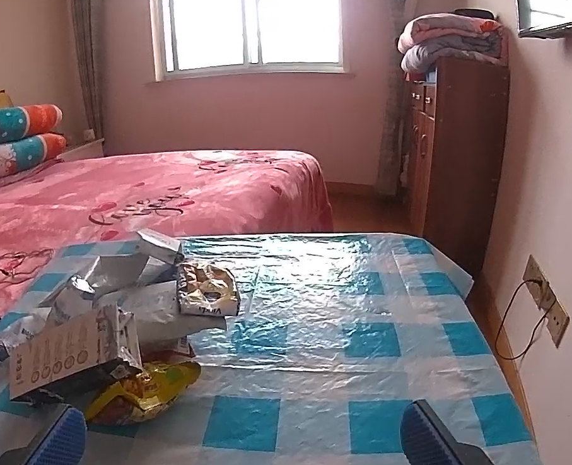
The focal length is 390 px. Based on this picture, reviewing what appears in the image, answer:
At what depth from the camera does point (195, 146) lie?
285.7 centimetres

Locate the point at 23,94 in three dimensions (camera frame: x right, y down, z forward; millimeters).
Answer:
(-1902, -1134, 2309)

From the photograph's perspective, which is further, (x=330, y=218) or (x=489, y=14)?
(x=330, y=218)

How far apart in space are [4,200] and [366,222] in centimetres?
189.6

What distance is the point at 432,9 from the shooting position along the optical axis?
2059 mm

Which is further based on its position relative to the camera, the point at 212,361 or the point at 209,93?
the point at 209,93

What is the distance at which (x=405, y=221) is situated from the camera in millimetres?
2255

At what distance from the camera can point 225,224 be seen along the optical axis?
3.082ft

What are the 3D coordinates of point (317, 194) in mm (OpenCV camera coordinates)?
(139, -170, 1704)

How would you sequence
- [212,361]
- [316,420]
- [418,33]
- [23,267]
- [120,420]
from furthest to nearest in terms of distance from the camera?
[418,33] → [23,267] → [212,361] → [316,420] → [120,420]

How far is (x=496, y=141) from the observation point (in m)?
1.39

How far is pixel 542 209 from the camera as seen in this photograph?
1016 mm

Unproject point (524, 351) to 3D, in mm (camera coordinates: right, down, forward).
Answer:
(740, 324, 987)

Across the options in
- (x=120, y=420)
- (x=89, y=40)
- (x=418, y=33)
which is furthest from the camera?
(x=89, y=40)

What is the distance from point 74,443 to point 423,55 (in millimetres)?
1609

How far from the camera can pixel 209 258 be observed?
1.822 ft

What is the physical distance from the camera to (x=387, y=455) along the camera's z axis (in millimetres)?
248

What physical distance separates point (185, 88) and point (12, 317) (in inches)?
103.25

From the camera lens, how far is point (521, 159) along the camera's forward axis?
120.6 cm

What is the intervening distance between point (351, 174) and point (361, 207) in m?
0.33

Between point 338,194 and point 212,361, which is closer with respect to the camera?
point 212,361

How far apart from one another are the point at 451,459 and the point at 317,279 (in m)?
0.41

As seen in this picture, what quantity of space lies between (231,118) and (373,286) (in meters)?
2.49
